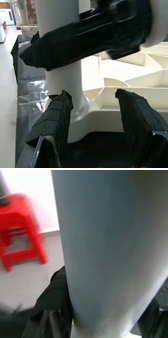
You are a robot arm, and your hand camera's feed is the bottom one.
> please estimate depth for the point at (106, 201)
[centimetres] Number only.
3.9
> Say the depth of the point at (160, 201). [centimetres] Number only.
3.7
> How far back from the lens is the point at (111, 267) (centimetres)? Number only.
5.2
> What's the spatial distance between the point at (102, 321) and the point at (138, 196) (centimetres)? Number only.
5.2
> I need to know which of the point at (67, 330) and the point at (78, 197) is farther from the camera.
point at (67, 330)
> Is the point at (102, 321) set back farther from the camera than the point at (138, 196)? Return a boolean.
True
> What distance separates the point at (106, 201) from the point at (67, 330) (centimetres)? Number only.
5.8
